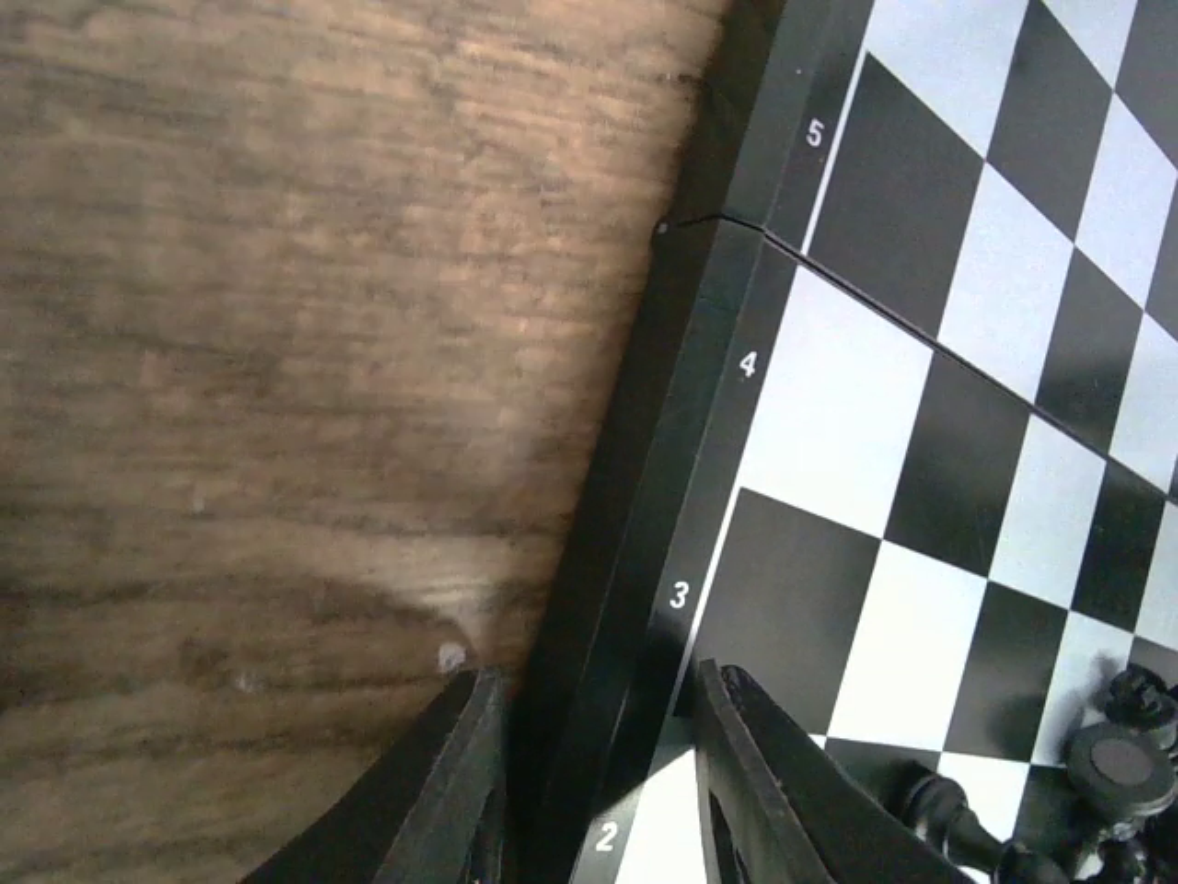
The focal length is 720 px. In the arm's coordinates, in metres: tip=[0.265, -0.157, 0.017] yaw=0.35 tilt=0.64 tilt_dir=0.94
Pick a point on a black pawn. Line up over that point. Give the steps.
Black pawn: pixel (934, 809)
Spot straight below the gripper: (600, 711)
Gap right in the picture ≈ 0.071 m
Gap up in the picture ≈ -0.036 m
Picture right, in the arm's axes = (cos(yaw), sin(yaw)) = (cos(0.35), sin(0.35)) = (0.939, 0.343)
Picture up, in the arm's axes = (-sin(yaw), cos(yaw)) = (-0.343, 0.939)
Move = gap right × picture right + gap up × picture up = 0.071 × (0.939, 0.343) + (-0.036) × (-0.343, 0.939) = (0.079, -0.009) m
Target = tip + move = (0.265, -0.157) + (0.079, -0.009) = (0.344, -0.166) m
Distance to move = √(0.079² + (-0.009)²) = 0.080 m
Already lined up (within 0.02 m)? 0.080 ≥ 0.02, so no
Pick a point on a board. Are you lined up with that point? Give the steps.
Board: pixel (880, 487)
Spot straight below the gripper: (600, 711)
Gap right in the picture ≈ 0.055 m
Gap up in the picture ≈ 0.025 m
Picture right, in the arm's axes = (cos(yaw), sin(yaw)) = (cos(0.35), sin(0.35)) = (0.939, 0.343)
Picture up, in the arm's axes = (-sin(yaw), cos(yaw)) = (-0.343, 0.939)
Move = gap right × picture right + gap up × picture up = 0.055 × (0.939, 0.343) + 0.025 × (-0.343, 0.939) = (0.043, 0.042) m
Target = tip + move = (0.265, -0.157) + (0.043, 0.042) = (0.308, -0.115) m
Distance to move = √(0.043² + 0.042²) = 0.060 m
Lined up (within 0.02 m)? 0.060 ≥ 0.02, so no
